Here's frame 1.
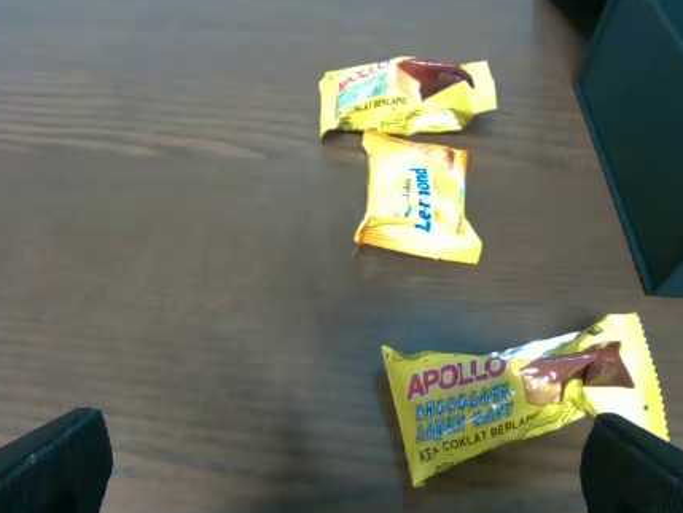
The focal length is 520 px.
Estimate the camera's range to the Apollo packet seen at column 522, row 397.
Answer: Maybe 184 millimeters.
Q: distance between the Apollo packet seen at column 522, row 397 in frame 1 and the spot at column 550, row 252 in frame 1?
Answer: 106 millimeters
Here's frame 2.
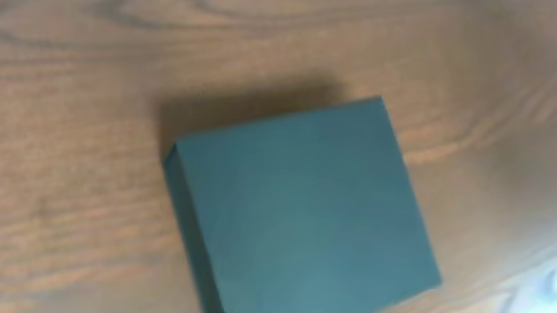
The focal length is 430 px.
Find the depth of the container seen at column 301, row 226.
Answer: Depth: 354 millimeters.
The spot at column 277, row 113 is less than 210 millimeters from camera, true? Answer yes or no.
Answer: No
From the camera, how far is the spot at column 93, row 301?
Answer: About 352 millimeters from the camera.
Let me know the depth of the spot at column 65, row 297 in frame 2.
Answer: Roughly 344 millimeters from the viewpoint.
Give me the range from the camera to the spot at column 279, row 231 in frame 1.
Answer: Its depth is about 271 millimeters.
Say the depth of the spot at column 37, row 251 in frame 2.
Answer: The depth is 346 millimeters.
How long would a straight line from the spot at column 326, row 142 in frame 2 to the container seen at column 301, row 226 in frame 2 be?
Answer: Around 79 millimeters.
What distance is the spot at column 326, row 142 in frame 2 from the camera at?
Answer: The depth is 383 millimeters.
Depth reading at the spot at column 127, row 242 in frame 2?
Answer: Depth: 376 millimeters.
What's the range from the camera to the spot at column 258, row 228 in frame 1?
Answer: Depth: 273 millimeters.
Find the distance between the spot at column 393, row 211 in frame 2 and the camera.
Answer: The depth is 392 millimeters.
